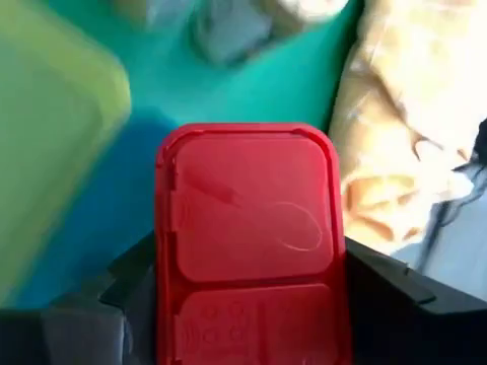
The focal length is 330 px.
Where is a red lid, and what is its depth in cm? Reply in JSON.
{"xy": [247, 204], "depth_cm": 8.1}
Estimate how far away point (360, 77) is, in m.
0.283
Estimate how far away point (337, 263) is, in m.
0.085
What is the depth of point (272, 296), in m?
0.079
